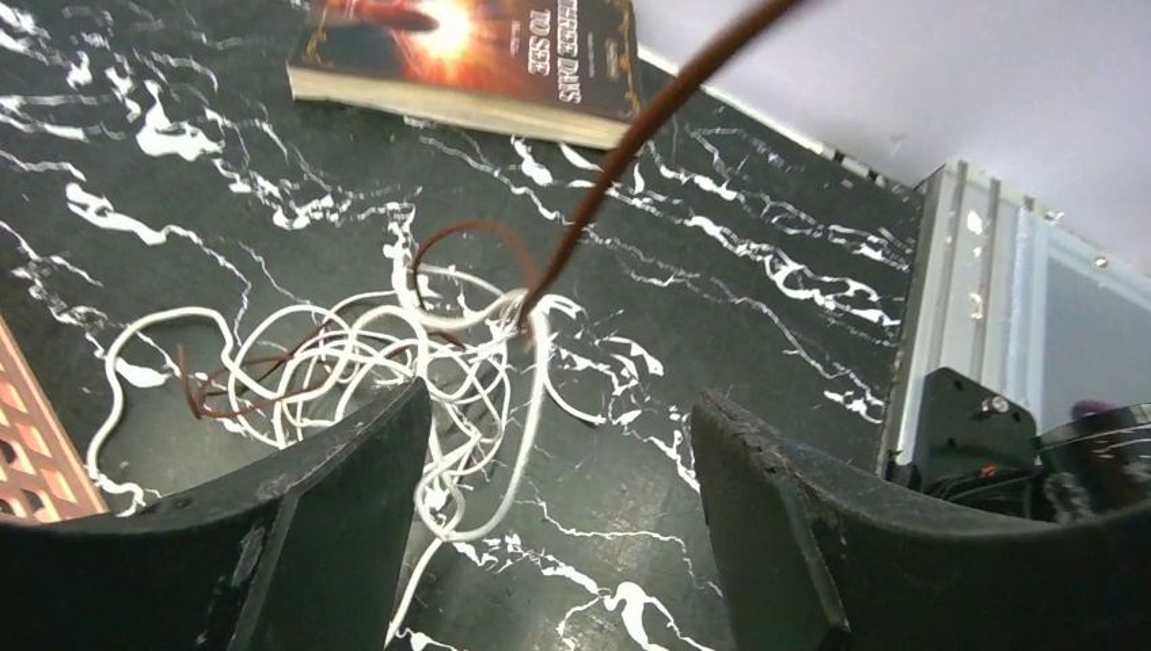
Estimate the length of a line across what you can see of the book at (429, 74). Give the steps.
True size: about 21.3 cm
Endpoints: (288, 74), (637, 74)
Apparent size = 637 - 288 = 349 px
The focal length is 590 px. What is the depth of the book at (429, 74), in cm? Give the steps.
Depth = focal length * true size / apparent size = 590 * 21.3 / 349 = 36.0 cm
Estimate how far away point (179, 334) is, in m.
0.262
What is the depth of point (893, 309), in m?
0.372
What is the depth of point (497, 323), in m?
0.301
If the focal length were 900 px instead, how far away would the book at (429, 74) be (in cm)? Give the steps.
Depth = focal length * true size / apparent size = 900 * 21.3 / 349 = 54.9 cm
